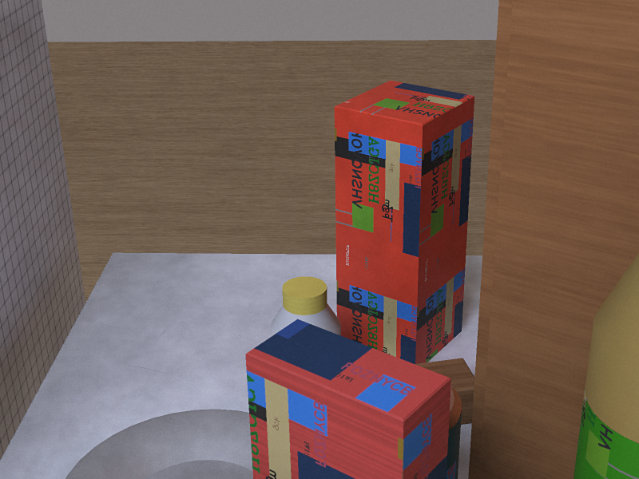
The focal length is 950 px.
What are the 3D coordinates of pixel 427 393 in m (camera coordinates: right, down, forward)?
(0.044, 0.063, 0.385)

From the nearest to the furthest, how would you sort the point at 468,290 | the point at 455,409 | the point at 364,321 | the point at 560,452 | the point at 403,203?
1. the point at 455,409
2. the point at 560,452
3. the point at 403,203
4. the point at 364,321
5. the point at 468,290

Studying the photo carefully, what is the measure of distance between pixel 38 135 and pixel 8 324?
0.553 ft

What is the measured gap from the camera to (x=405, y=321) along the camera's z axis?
700 millimetres

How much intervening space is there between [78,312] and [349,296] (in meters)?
0.326

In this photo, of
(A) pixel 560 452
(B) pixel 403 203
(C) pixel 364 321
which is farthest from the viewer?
(C) pixel 364 321

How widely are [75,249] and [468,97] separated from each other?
429 mm

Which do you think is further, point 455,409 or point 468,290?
point 468,290

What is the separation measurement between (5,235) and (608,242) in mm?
469

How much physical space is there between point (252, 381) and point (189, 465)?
0.222 metres

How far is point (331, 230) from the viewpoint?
291.0 centimetres

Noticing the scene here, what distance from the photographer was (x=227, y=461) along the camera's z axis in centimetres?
62.1

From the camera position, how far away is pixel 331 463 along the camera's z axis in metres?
0.407

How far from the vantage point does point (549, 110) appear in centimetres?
46.9

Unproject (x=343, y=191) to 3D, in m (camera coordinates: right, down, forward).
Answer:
(0.017, -0.035, 0.689)

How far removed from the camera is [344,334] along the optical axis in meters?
0.742

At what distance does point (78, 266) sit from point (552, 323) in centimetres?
54.4

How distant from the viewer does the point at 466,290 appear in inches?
32.57

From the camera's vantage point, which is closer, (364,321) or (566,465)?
(566,465)

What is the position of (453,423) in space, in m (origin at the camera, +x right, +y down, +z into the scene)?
(0.066, 0.091, 0.468)

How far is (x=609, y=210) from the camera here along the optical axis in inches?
18.53

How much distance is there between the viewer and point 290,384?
0.404 metres
